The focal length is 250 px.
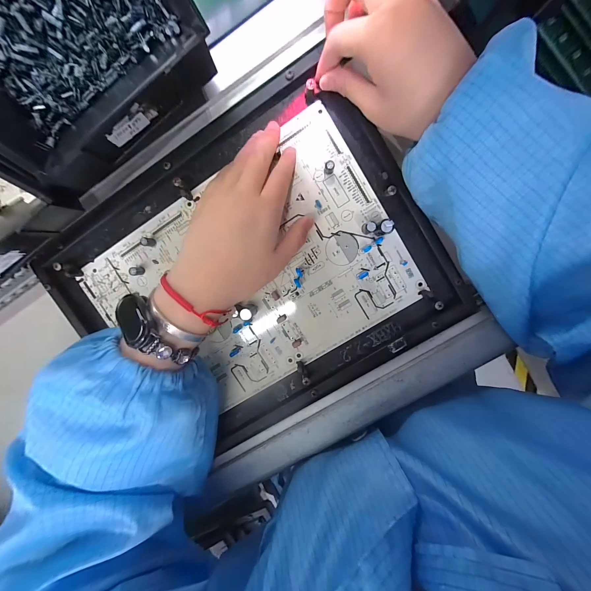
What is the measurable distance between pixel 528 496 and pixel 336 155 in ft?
0.903

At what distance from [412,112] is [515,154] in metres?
0.069

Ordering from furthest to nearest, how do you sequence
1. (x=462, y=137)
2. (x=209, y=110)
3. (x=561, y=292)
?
1. (x=209, y=110)
2. (x=561, y=292)
3. (x=462, y=137)

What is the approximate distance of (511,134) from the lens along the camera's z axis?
0.142 m

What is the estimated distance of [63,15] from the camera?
196 mm

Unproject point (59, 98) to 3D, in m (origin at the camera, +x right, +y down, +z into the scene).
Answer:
(-0.182, -0.152, 0.195)

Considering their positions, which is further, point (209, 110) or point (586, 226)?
point (209, 110)

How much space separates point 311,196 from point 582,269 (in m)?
0.210

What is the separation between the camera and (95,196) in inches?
9.38

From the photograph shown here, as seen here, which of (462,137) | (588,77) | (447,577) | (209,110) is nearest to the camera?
(447,577)

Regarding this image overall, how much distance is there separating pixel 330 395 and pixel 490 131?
0.758ft

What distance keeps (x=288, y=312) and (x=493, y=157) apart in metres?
0.184

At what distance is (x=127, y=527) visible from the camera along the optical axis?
169mm

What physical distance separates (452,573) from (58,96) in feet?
1.291

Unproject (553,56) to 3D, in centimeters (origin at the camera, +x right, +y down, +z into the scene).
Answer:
(35.7, -33.0, 34.9)

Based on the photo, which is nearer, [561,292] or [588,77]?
[561,292]

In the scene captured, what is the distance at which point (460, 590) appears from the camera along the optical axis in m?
0.117

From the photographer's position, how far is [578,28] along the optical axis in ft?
1.005

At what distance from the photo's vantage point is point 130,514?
17.1cm

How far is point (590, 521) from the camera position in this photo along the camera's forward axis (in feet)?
0.436

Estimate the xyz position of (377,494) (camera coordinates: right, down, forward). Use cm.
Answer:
(6.4, 15.6, 19.8)

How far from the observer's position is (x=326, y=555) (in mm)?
181

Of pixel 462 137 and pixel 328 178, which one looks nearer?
pixel 462 137
